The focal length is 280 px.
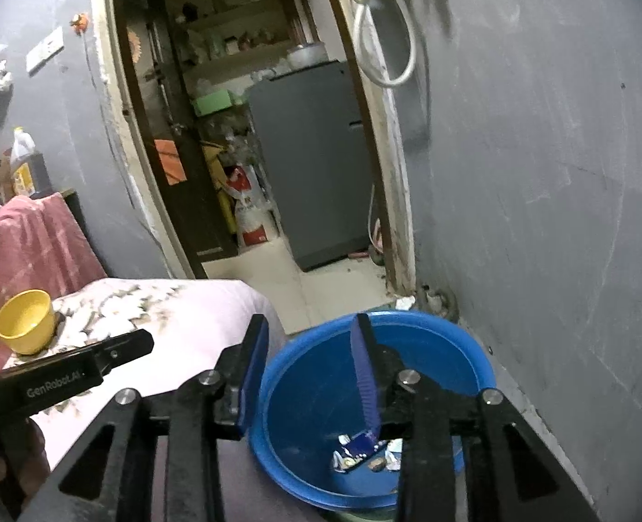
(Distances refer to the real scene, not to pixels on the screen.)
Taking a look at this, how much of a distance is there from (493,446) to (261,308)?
0.38 m

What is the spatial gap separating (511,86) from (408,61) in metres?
0.35

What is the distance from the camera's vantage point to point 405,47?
0.58m

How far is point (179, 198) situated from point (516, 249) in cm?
157.2

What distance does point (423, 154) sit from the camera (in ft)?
2.49

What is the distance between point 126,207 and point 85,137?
260 millimetres

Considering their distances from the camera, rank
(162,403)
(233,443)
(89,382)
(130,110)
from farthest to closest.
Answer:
(130,110)
(233,443)
(89,382)
(162,403)

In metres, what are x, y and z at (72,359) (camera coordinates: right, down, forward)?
(-0.117, 0.048, 0.090)

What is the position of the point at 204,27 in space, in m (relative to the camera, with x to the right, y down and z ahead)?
(-0.795, -1.638, 1.349)

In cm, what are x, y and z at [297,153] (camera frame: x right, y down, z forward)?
(-9.0, -41.9, 105.0)

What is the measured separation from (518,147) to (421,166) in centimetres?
37.5

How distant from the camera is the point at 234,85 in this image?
1638 mm

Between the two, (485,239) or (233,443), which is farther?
(485,239)

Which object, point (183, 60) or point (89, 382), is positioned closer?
point (89, 382)

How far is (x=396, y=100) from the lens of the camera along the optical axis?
67.8 centimetres

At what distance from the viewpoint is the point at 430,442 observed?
56 mm

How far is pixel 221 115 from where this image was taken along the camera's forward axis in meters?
1.58

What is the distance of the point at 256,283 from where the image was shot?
1.34 metres

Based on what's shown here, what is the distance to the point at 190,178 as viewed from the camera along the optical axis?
4.593 ft

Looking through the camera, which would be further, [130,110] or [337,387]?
[130,110]

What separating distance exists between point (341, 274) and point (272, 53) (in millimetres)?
1588

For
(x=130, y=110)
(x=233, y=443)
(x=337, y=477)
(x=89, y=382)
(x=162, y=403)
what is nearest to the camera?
(x=162, y=403)

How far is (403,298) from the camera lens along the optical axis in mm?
975
